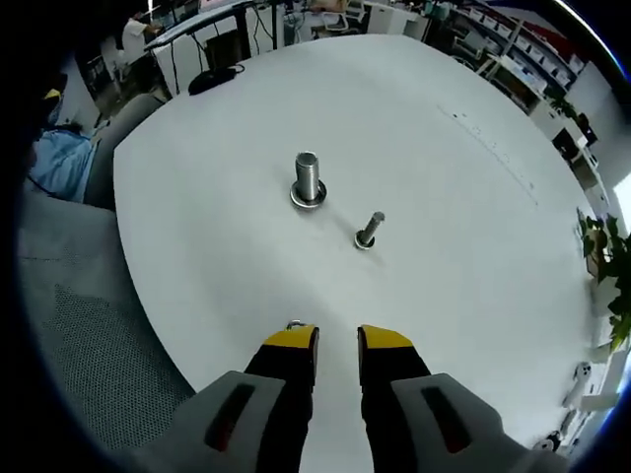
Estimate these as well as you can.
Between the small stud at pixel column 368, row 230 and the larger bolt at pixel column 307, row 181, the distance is 7 centimetres.
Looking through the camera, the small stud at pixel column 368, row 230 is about 17 centimetres away.
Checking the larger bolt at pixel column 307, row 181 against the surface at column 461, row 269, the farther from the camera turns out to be the surface at column 461, row 269.
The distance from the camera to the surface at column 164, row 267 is 18 centimetres.
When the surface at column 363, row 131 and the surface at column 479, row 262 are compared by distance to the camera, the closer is the surface at column 479, row 262.
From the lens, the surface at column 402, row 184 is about 24 centimetres away.
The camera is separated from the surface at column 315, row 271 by 19 centimetres.
